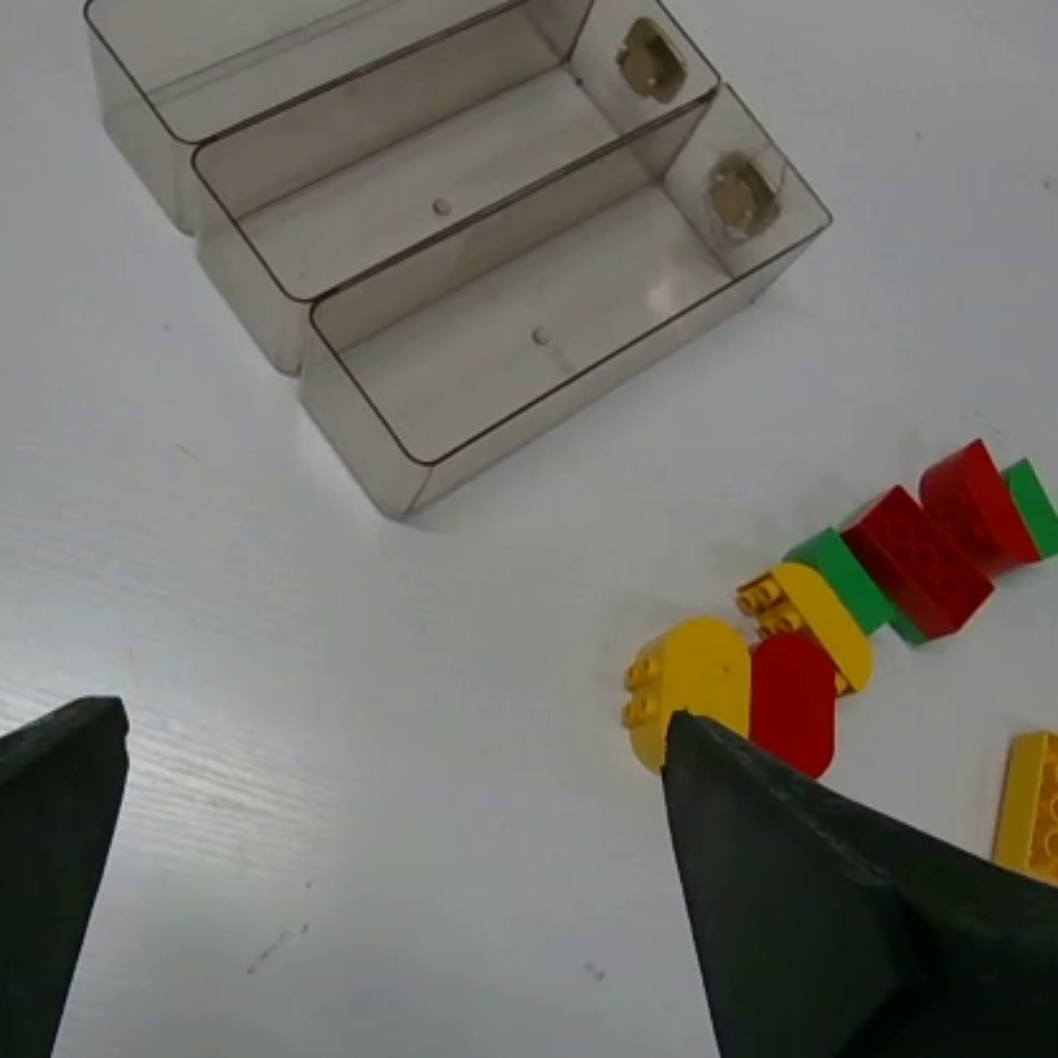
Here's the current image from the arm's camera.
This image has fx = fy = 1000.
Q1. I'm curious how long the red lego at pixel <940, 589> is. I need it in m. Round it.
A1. 0.06

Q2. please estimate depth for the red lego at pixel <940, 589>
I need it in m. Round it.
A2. 0.43

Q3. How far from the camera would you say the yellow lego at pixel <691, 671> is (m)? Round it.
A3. 0.40

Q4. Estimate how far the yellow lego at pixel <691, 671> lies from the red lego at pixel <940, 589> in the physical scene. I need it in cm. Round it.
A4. 13

